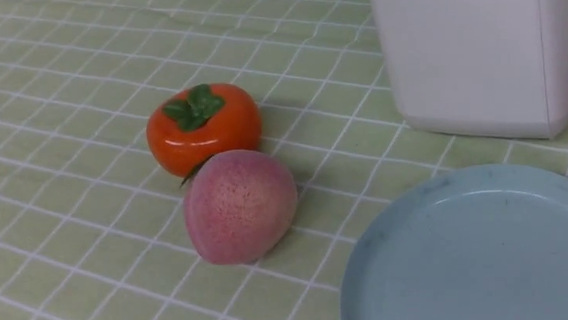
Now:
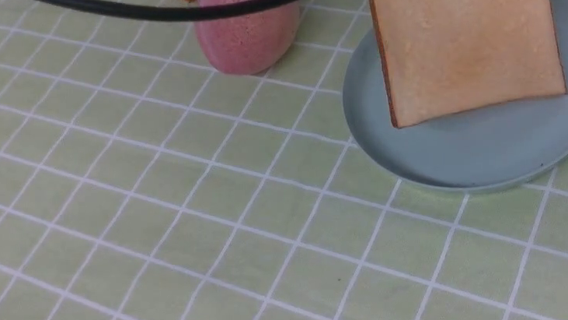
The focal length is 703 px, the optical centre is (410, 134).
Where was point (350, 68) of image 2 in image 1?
[350, 265]
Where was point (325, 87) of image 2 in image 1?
[321, 281]
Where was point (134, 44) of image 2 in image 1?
[117, 220]
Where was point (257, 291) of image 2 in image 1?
out of view
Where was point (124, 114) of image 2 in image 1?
[98, 301]
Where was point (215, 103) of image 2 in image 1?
[199, 295]
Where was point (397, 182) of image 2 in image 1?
out of view
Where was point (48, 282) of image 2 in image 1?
out of view
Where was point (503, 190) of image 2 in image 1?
out of view
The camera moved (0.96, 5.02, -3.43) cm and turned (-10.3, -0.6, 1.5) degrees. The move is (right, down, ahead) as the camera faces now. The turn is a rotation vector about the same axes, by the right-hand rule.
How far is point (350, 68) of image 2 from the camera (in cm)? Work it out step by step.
Match in image 1: (350, 265)
Lens distortion: small
Without the rotation = (350, 265) rotated by (10.3, 0.6, -1.5) degrees = (360, 138)
Parallax in y = 138 - 68 = 70 px
Pixels from centre = 138 - 134 = 4 px
Depth = (focal length · move down - pixels from centre · move ahead) / parallax = (703 · 5.02 - 4 · (-3.43)) / 70 = (3529.06 - (-13.72)) / 70 = 3542.78 / 70 = 50.6 cm
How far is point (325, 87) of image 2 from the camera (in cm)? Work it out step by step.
Match in image 1: (321, 281)
Lens distortion: small
Without the rotation = (321, 281) rotated by (10.3, 0.6, -1.5) degrees = (332, 155)
Parallax in y = 155 - 87 = 68 px
Pixels from centre = 155 - 134 = 21 px
Depth = (focal length · move down - pixels from centre · move ahead) / parallax = (703 · 5.02 - 21 · (-3.43)) / 68 = (3529.06 - (-72.03)) / 68 = 3601.09 / 68 = 53.0 cm
